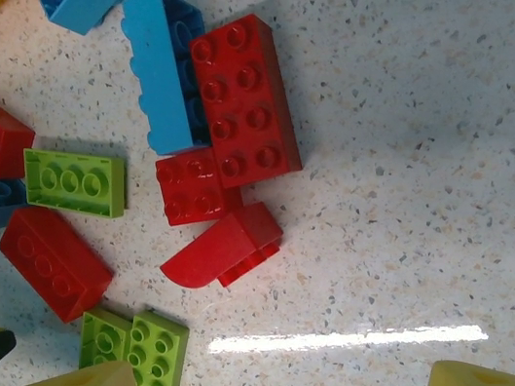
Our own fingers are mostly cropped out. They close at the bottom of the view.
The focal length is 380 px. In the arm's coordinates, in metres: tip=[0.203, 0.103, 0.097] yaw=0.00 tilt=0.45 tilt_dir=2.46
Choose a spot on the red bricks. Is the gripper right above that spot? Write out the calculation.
Red bricks: at (245, 97)
Going straight down, the gripper lands at: (349, 279)
Gap right in the image ~ -0.039 m
Gap up in the image ~ 0.079 m
Image right, in the arm's axes = (cos(yaw), sin(yaw)) = (cos(0.00), sin(0.00)) = (1.000, 0.000)
Image up, in the arm's axes = (-sin(yaw), cos(yaw)) = (0.000, 1.000)
Move = gap right * image right + gap up * image up = -0.039 * (1.000, 0.000) + 0.079 * (0.000, 1.000) = (-0.039, 0.079) m
Target = tip + move = (0.203, 0.103) + (-0.039, 0.079) = (0.164, 0.182) m
Length of the move = sqrt((-0.039)**2 + 0.079**2) = 0.088 m
Lined up (within 0.02 m)? 0.088 >= 0.02, so no
